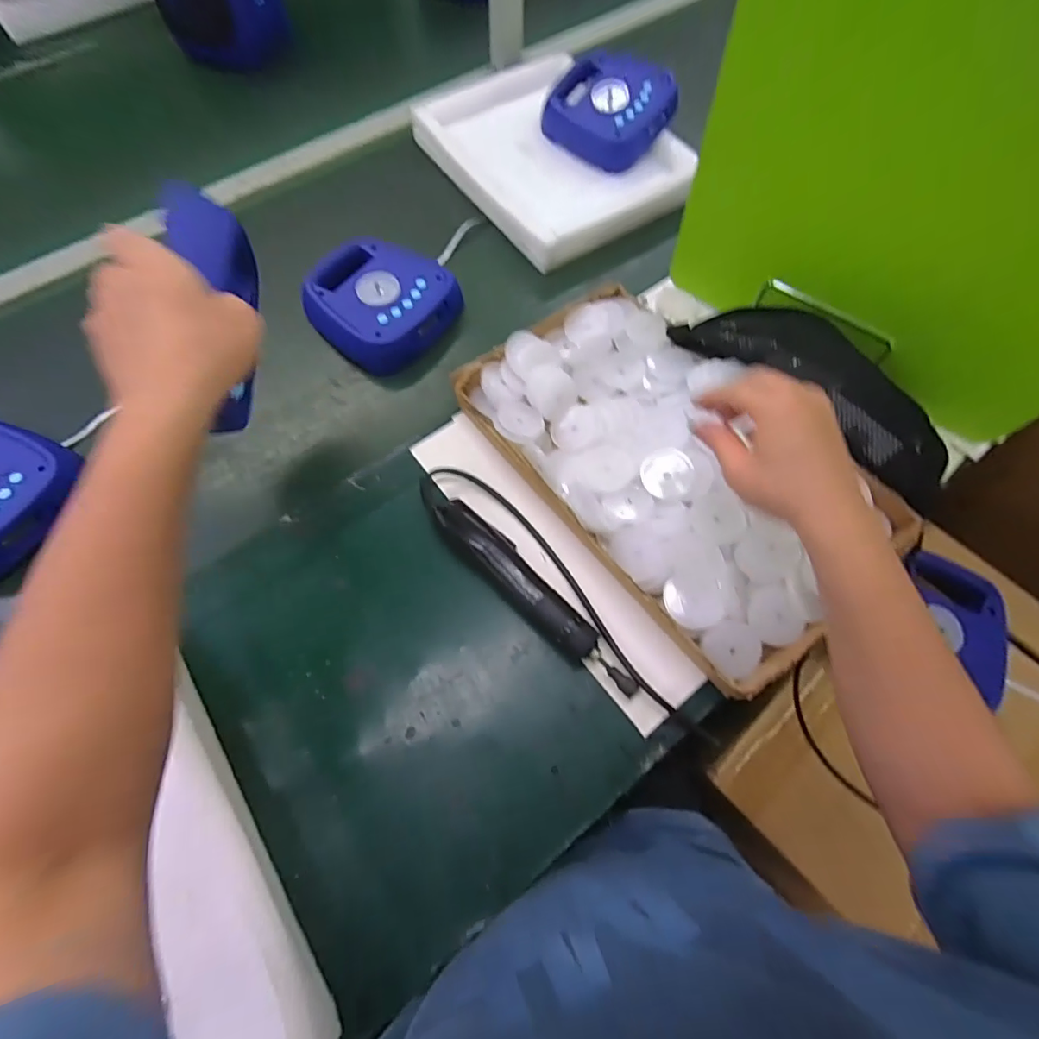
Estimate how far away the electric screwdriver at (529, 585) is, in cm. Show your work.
Edges: (431, 501), (637, 693)
Real size across the view: about 26.4 cm
Size in pixels = sqrt((637 - 431)^2 + (693 - 501)^2) = 282 px
Focal length: about 500 px
Distance from the camera = focal length * real size / size in pixels = 500 * 26.4 / 282 = 46.8 cm
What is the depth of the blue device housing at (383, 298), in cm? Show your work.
Edges: (330, 252), (429, 351)
Real size across the view: about 17.6 cm
Size in pixels = sqrt((429 - 330)^2 + (351 - 252)^2) = 140 px
Distance from the camera = focal length * real size / size in pixels = 500 * 17.6 / 140 = 62.9 cm
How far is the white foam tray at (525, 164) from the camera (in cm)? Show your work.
Edges: (412, 113), (697, 164)
Real size across the view: about 42.0 cm
Size in pixels = sqrt((697 - 412)^2 + (164 - 113)^2) = 290 px
Distance from the camera = focal length * real size / size in pixels = 500 * 42.0 / 290 = 72.4 cm
